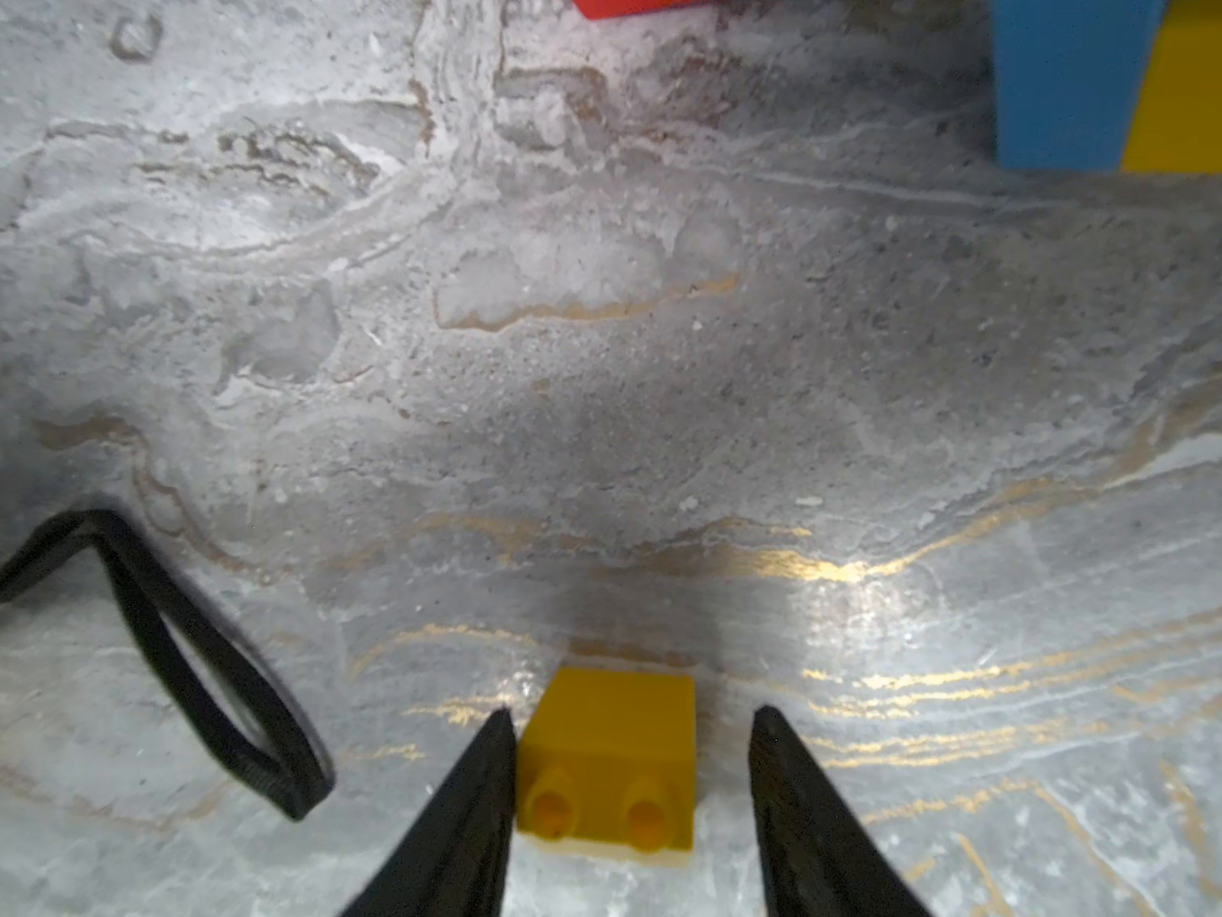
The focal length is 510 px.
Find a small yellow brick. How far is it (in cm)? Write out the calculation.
Location: (611, 753)
Edge pixels: (518, 753), (696, 767)
Apparent size = √((696 - 518)² + (767 - 753)²) = 179 px
Real size ≈ 3.1 cm
Depth = focal length · real size / apparent size = 510 · 3.1 / 179 = 8.8 cm
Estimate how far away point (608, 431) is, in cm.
11.6
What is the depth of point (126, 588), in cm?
12.4
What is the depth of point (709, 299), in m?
0.113
